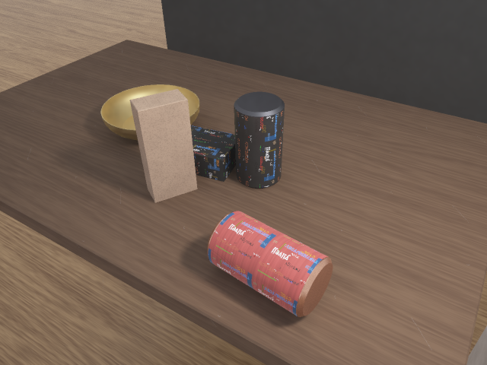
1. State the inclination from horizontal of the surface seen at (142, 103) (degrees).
roughly 0°
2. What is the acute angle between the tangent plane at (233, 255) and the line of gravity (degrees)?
roughly 30°
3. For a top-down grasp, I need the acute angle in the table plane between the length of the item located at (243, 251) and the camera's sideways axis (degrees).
roughly 38°
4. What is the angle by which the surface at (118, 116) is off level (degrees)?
roughly 35°
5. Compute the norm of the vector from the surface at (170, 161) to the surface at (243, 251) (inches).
roughly 7.2 inches
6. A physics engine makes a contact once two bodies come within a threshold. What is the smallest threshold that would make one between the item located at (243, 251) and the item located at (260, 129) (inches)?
roughly 3.9 inches
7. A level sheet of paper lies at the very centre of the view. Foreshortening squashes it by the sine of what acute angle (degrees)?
roughly 38°
